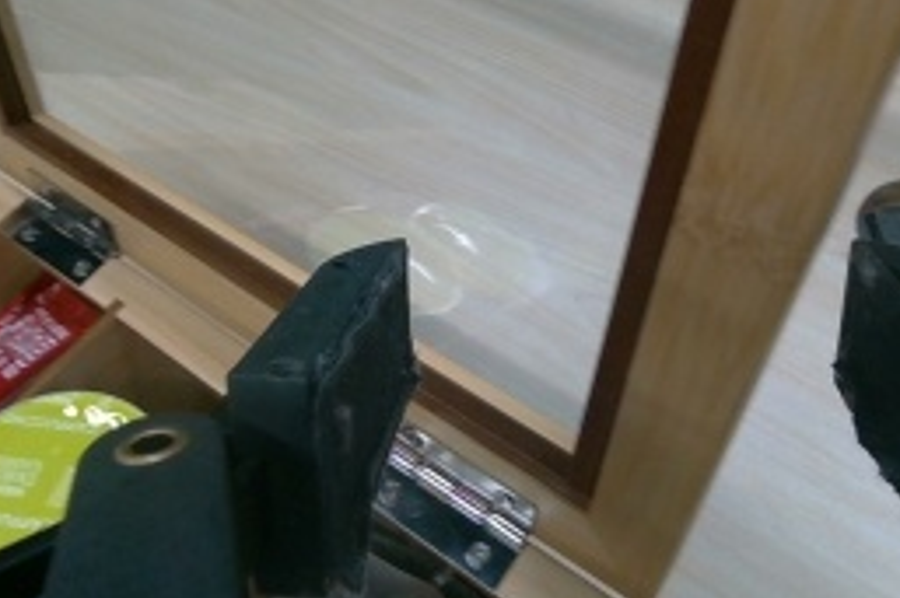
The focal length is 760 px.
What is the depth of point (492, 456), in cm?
15.5
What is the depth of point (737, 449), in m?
0.239
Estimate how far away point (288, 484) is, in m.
0.064
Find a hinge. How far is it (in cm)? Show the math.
Position in the image: (450, 505)
Endpoints: (428, 539), (475, 469)
Span in the image = √((475 − 428)² + (539 − 469)²) = 84 px
Real span ≈ 1.8 cm
Distance from the camera = focal length × real span / span in the image = 760 × 1.8 / 84 = 16.3 cm
